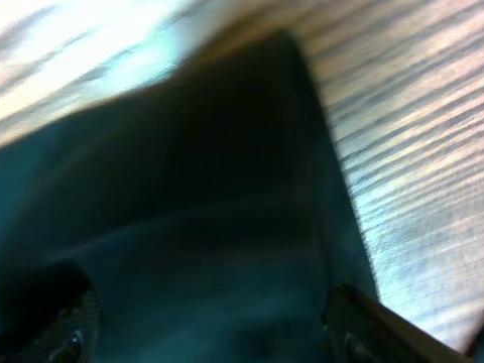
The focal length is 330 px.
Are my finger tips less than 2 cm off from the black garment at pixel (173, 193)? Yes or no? No
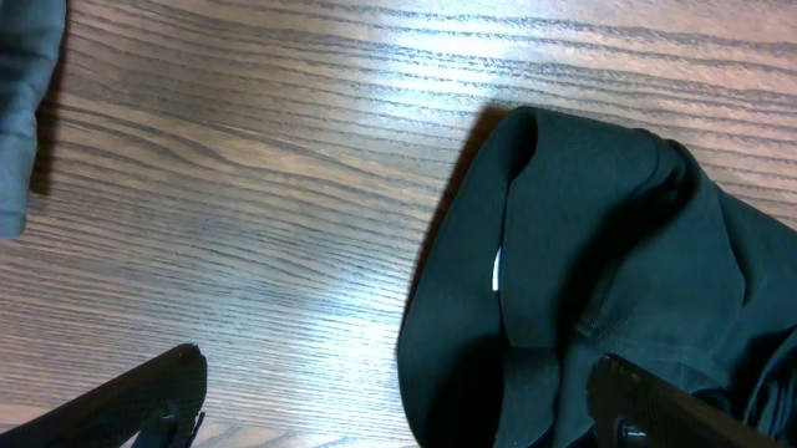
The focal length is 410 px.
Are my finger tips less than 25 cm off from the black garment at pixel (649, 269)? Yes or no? Yes
